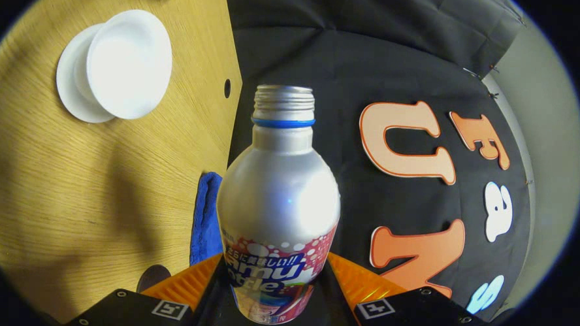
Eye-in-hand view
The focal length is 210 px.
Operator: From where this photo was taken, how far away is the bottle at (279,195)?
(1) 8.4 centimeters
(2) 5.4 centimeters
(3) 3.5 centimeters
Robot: (1)
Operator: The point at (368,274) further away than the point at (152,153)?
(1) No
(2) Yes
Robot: (1)
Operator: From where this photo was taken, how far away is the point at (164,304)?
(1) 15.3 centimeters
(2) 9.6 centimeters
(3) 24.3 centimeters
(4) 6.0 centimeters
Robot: (4)
